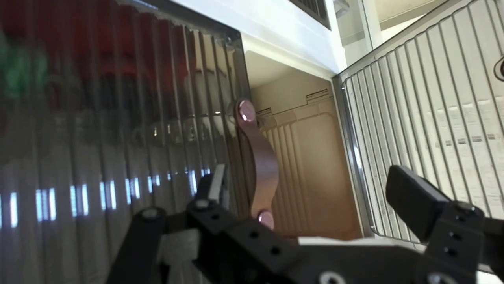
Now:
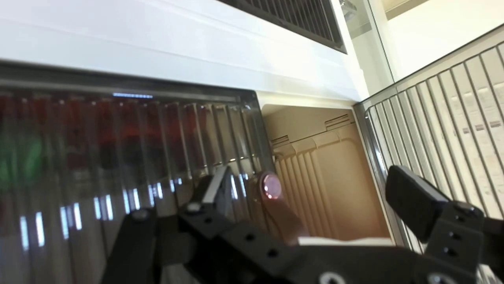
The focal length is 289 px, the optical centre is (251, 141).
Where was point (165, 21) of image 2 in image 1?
out of view
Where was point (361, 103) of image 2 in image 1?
[339, 75]
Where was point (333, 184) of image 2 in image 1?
[308, 156]
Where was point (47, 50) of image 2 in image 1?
out of view
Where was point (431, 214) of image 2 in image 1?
on the gripper
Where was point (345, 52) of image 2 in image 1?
[329, 27]
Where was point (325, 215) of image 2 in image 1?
[298, 185]
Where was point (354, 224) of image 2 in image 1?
[324, 193]
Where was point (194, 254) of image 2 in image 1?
on the gripper
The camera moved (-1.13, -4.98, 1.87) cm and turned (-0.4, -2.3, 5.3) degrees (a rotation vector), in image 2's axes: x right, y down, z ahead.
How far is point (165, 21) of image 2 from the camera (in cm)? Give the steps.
In image 1: out of view, so can't triangulate
Depth ≈ 16.1 cm
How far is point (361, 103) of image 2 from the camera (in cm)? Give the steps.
In image 1: (339, 75)
Lens distortion: small
With the camera's turn undone = (339, 75) rotated by (0.4, 2.3, -5.3) degrees = (345, 64)
Shift in y = 64 - 103 = -39 px
Pixels from centre = 64 - 141 = -77 px
Depth = (focal length × move down - pixels from centre × move ahead) / shift = (289 × (-4.98) - (-77) × 1.87) / (-39) = (-1439.22 - (-143.99)) / (-39) = -1295.23 / (-39) = 33.2 cm
